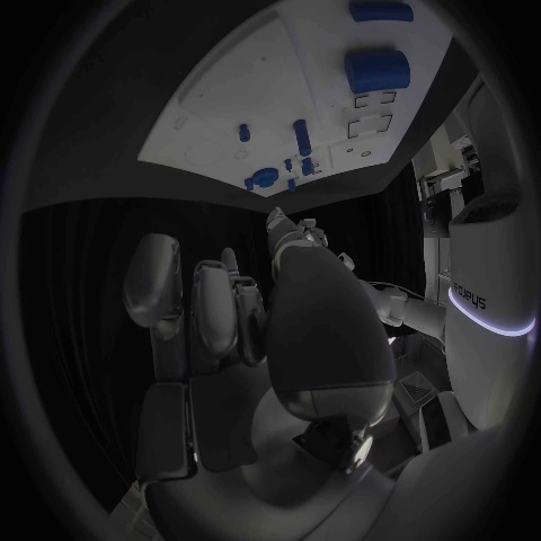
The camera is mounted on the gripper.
Query: The board at <214, 107> — depth in centimeters? Roughly is fine.
Result: 12
Query: What's the depth to the spot at pixel <361, 220> in centimeters? Roughly is fine.
Result: 116
Query: What's the depth to the spot at pixel <253, 168> in centimeters? Roughly is fine.
Result: 29
Query: Distance of the spot at pixel <265, 178> from the lens in centimeters? Roughly is fine.
Result: 31
Query: Guess how far the spot at pixel <307, 184> is from the lens. I need it in centimeters. Roughly is fine.
Result: 44
Query: Does the spot at pixel <321, 116> lie farther from the camera than the spot at pixel <329, 192>?
Result: No
Query: quick q: the spot at pixel <362, 184> under 87 cm from the cam?
Result: Yes
